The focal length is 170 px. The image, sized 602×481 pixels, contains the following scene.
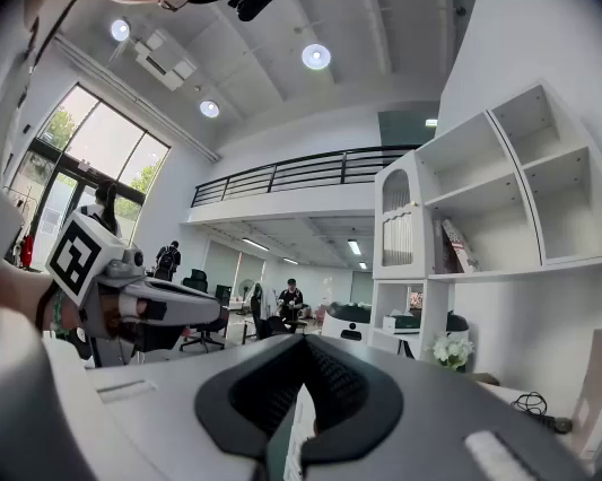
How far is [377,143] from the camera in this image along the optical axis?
281.6cm

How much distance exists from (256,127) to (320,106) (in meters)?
1.838

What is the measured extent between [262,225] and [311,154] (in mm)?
1991

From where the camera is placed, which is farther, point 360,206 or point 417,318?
point 360,206

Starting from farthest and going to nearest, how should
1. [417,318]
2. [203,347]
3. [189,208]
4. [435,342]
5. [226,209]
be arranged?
[189,208]
[226,209]
[203,347]
[417,318]
[435,342]

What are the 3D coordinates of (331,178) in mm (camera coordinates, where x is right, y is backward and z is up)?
(533, -2908, 1093)

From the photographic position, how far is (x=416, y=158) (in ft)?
2.356

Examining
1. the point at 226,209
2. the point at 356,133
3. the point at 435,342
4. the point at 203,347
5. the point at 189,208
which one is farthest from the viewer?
the point at 189,208

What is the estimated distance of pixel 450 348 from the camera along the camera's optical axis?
0.420 m

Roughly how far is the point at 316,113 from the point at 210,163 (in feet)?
11.574

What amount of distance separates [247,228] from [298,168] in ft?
7.028

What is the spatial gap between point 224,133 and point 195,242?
3.612 metres

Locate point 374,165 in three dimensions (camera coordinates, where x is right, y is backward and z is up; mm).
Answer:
(1224, -2624, 1279)

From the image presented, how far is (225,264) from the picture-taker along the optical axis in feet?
18.255

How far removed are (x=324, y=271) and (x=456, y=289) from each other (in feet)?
14.705

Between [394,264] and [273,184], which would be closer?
[394,264]

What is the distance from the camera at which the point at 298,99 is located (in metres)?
3.861

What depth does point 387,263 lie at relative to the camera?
767mm

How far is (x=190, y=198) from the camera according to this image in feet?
14.494

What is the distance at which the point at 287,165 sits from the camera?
3.456 m

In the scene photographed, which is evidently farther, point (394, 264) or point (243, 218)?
point (243, 218)

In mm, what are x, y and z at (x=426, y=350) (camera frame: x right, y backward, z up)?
(480, -483, -416)

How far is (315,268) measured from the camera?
5.957 meters
